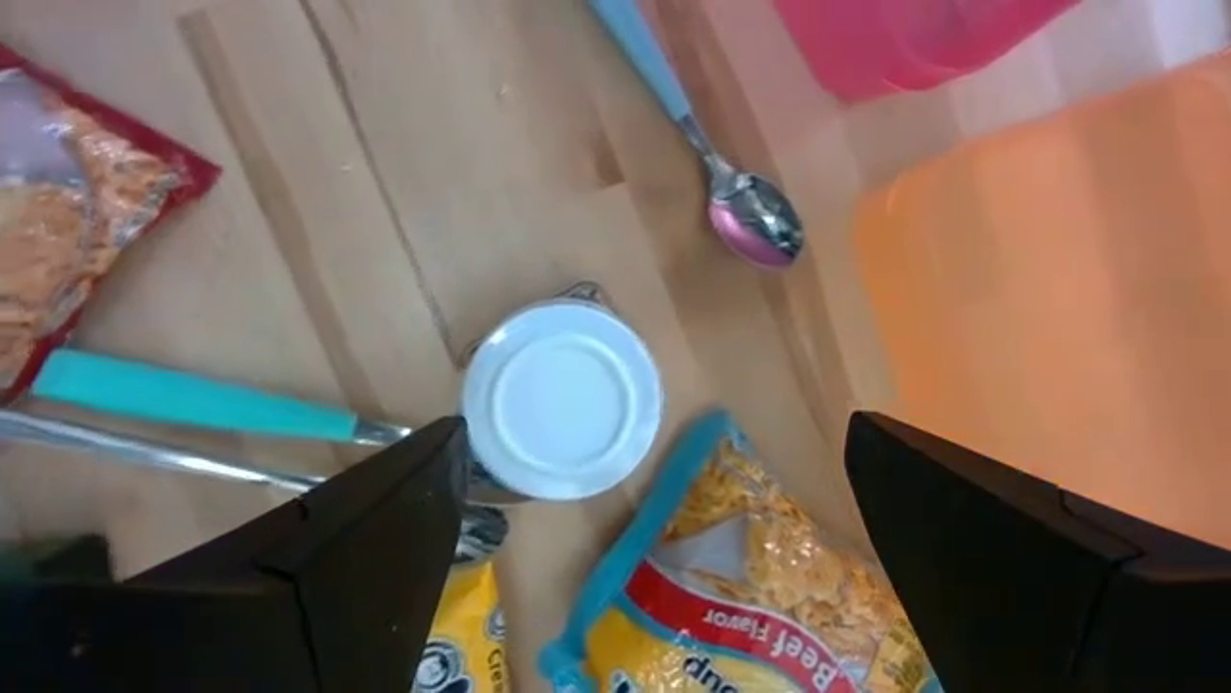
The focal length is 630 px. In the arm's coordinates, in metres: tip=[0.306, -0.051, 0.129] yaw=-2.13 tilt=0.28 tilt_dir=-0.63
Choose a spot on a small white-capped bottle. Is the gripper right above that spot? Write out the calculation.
Small white-capped bottle: pixel (562, 407)
Spot straight below the gripper: (655, 413)
Error right in the picture: about -0.021 m
Error up in the picture: about 0.001 m
Picture right, in the arm's axes = (cos(yaw), sin(yaw)) = (cos(-2.13), sin(-2.13)) = (-0.531, -0.848)
Picture up, in the arm's axes = (-sin(yaw), cos(yaw)) = (0.848, -0.531)
Move = error right * picture right + error up * picture up = -0.021 * (-0.531, -0.848) + 0.001 * (0.848, -0.531) = (0.012, 0.017) m
New position = tip + move = (0.306, -0.051) + (0.012, 0.017) = (0.318, -0.034) m
Length of the move = sqrt(0.012^2 + 0.017^2) = 0.021 m
Lined up (within 0.02 m)? 0.021 >= 0.02, so no
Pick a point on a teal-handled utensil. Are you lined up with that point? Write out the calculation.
Teal-handled utensil: pixel (183, 403)
Spot straight below the gripper: (655, 413)
Error right in the picture: about -0.164 m
Error up in the picture: about -0.014 m
Picture right, in the arm's axes = (cos(yaw), sin(yaw)) = (cos(-2.13), sin(-2.13)) = (-0.531, -0.848)
Picture up, in the arm's axes = (-sin(yaw), cos(yaw)) = (0.848, -0.531)
Move = error right * picture right + error up * picture up = -0.164 * (-0.531, -0.848) + (-0.014) * (0.848, -0.531) = (0.075, 0.147) m
New position = tip + move = (0.306, -0.051) + (0.075, 0.147) = (0.381, 0.096) m
Length of the move = sqrt(0.075^2 + 0.147^2) = 0.165 m
Lined up (within 0.02 m)? 0.165 >= 0.02, so no
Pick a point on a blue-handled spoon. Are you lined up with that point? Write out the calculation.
Blue-handled spoon: pixel (751, 216)
Spot straight below the gripper: (655, 413)
Error right in the picture: about 0.043 m
Error up in the picture: about 0.055 m
Picture right, in the arm's axes = (cos(yaw), sin(yaw)) = (cos(-2.13), sin(-2.13)) = (-0.531, -0.848)
Picture up, in the arm's axes = (-sin(yaw), cos(yaw)) = (0.848, -0.531)
Move = error right * picture right + error up * picture up = 0.043 * (-0.531, -0.848) + 0.055 * (0.848, -0.531) = (0.024, -0.066) m
New position = tip + move = (0.306, -0.051) + (0.024, -0.066) = (0.330, -0.117) m
Length of the move = sqrt(0.024^2 + (-0.066)^2) = 0.070 m
Lined up (within 0.02 m)? 0.070 >= 0.02, so no
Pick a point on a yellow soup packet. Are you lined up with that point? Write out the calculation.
Yellow soup packet: pixel (760, 580)
Spot straight below the gripper: (655, 413)
Error right in the picture: about 0.045 m
Error up in the picture: about -0.073 m
Picture right, in the arm's axes = (cos(yaw), sin(yaw)) = (cos(-2.13), sin(-2.13)) = (-0.531, -0.848)
Picture up, in the arm's axes = (-sin(yaw), cos(yaw)) = (0.848, -0.531)
Move = error right * picture right + error up * picture up = 0.045 * (-0.531, -0.848) + (-0.073) * (0.848, -0.531) = (-0.086, 0.001) m
New position = tip + move = (0.306, -0.051) + (-0.086, 0.001) = (0.220, -0.050) m
Length of the move = sqrt((-0.086)^2 + 0.001^2) = 0.086 m
Lined up (within 0.02 m)? 0.086 >= 0.02, so no
